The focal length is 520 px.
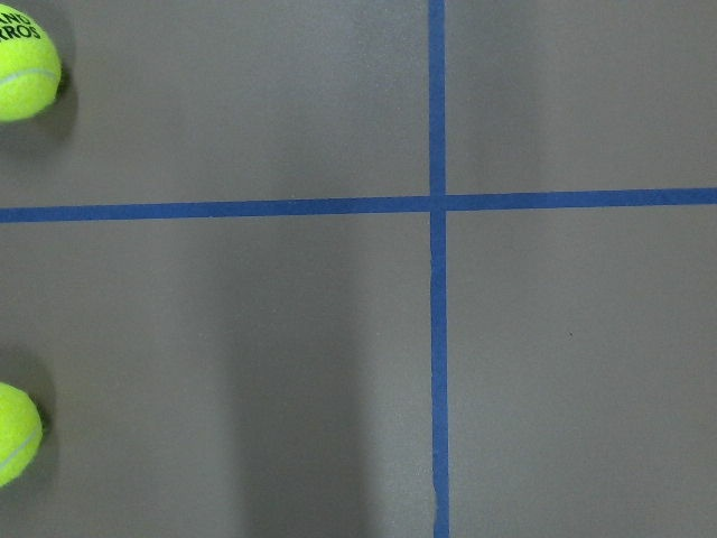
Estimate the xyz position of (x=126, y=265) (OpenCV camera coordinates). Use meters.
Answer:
(-0.157, -0.001, 0.348)

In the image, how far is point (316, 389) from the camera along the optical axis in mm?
339

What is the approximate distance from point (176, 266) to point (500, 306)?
0.700ft

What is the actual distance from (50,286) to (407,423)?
258 millimetres

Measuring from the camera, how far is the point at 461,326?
32.9 centimetres

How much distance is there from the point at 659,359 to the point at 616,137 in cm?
14.0

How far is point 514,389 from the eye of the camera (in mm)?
327

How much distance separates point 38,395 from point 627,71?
0.440m

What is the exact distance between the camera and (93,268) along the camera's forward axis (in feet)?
1.148

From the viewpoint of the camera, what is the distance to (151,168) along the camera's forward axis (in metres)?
0.344

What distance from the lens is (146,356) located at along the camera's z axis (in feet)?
1.141

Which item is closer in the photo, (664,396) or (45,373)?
(664,396)

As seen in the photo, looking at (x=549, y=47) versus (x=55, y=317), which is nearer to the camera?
(x=549, y=47)

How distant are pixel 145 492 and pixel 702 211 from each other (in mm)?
403

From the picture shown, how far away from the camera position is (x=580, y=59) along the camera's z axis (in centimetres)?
31.8

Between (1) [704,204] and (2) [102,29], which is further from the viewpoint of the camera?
(2) [102,29]

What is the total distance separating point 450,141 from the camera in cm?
32.7

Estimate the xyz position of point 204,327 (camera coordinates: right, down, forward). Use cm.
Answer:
(-10.3, 4.0, 34.4)

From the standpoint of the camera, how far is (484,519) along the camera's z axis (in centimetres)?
33.1

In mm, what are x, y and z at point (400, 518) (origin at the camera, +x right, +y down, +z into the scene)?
(27, 163, 336)

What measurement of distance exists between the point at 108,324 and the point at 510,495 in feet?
0.944
